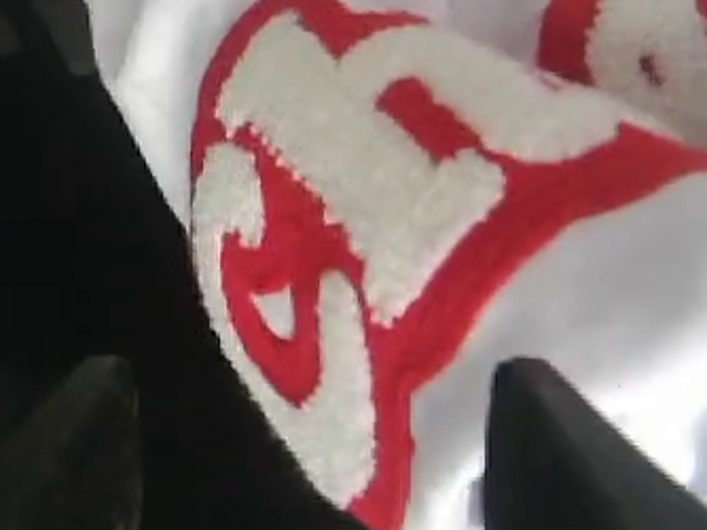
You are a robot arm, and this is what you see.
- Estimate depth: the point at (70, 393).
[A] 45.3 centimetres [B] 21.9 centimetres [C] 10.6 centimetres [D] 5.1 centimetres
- [C]
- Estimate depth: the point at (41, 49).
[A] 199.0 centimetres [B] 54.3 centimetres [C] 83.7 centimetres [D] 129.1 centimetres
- [B]
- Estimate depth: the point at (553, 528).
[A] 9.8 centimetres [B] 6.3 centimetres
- [A]
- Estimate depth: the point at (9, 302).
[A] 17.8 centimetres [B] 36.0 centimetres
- [B]
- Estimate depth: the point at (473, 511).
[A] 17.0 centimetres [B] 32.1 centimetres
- [A]
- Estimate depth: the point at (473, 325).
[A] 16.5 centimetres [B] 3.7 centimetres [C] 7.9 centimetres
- [A]
